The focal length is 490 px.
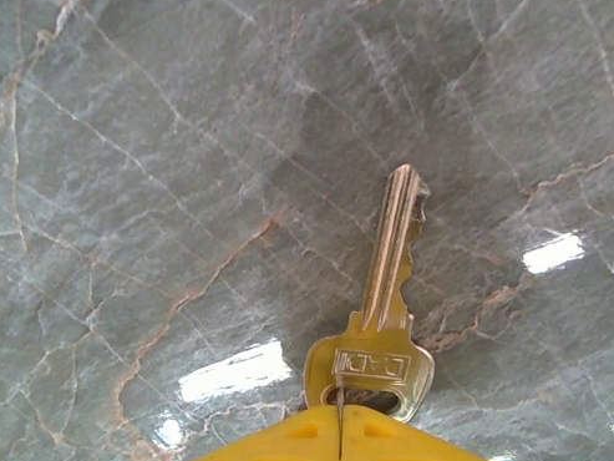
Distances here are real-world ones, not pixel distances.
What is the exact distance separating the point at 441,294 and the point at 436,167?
0.079 feet

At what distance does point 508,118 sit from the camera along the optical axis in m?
0.08

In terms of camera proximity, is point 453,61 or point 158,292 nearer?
point 453,61

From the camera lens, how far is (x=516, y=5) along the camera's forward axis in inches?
2.83

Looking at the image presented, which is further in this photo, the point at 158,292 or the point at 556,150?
the point at 158,292

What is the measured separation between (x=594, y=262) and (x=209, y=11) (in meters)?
0.08

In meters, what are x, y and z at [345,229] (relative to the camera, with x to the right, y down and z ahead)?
(0.007, 0.000, 0.088)

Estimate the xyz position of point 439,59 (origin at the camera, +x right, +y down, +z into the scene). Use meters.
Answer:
(0.021, -0.027, 0.076)

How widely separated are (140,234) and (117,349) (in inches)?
1.10

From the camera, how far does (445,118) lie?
0.259 ft

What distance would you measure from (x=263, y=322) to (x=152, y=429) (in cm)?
4.1

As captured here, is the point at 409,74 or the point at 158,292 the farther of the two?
the point at 158,292

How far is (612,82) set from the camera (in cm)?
7.3

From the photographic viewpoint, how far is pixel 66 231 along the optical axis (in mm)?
98

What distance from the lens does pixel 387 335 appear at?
3.59 inches

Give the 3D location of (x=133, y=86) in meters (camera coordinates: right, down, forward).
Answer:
(-0.029, -0.025, 0.086)

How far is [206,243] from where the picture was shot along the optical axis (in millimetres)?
94

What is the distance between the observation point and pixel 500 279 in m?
0.09

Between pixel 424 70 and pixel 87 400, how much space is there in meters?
0.10

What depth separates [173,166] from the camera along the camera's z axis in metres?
0.09

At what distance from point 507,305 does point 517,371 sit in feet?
0.05
